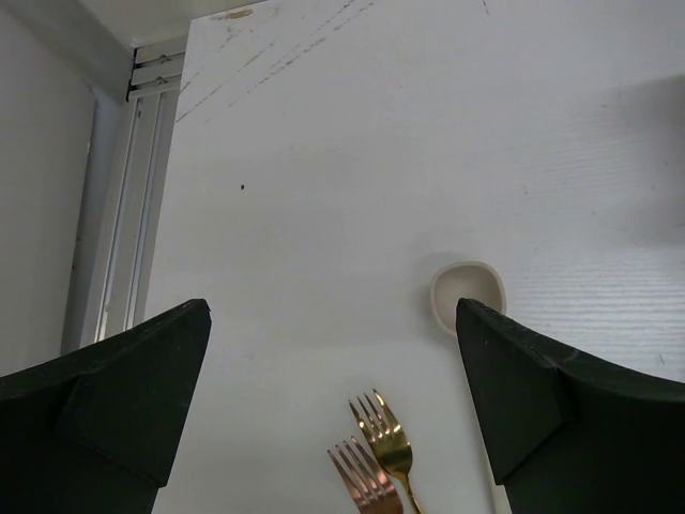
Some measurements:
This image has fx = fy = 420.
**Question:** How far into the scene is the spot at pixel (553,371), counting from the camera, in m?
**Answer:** about 0.082 meters

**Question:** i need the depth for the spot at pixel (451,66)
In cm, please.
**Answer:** about 33.7 centimeters

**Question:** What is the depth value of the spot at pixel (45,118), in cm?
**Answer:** about 45.8 centimeters

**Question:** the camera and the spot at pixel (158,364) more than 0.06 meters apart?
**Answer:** yes

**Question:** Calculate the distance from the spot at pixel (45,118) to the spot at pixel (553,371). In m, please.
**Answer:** about 0.560 meters

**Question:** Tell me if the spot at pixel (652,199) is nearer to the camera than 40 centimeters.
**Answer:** yes

